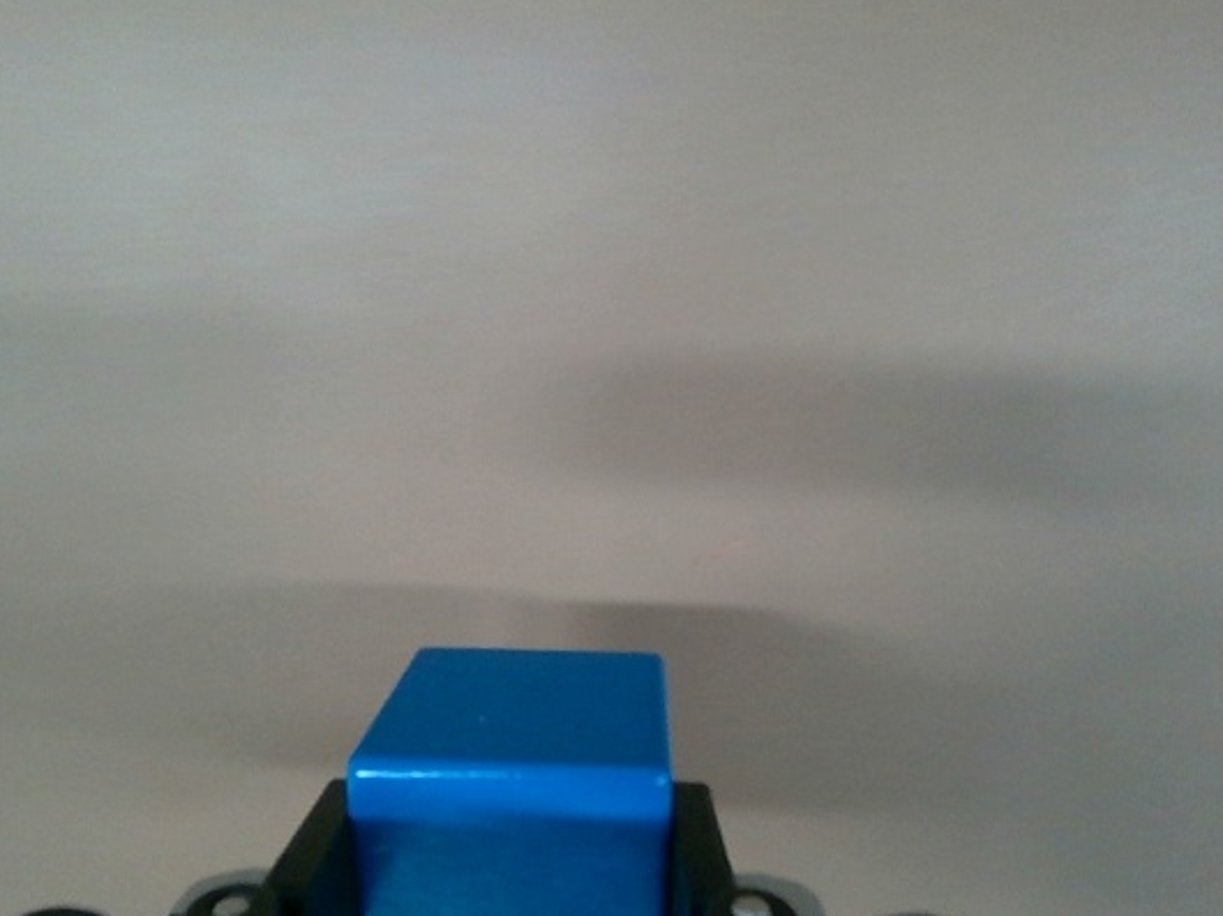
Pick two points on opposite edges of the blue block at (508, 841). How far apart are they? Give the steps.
True size ≈ 4.8 cm
Endpoints: (354, 836), (667, 847)
Size in the image = √((667 − 354)² + (847 − 836)²) = 313 px
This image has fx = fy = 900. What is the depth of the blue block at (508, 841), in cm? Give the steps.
Depth = focal length × true size / size in the image = 900 × 4.8 / 313 = 13.8 cm
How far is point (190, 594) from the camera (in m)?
0.243
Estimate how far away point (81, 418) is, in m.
0.234
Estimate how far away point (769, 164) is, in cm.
20.6
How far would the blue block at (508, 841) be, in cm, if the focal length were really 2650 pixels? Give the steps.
Depth = focal length × true size / size in the image = 2650 × 4.8 / 313 = 40.6 cm
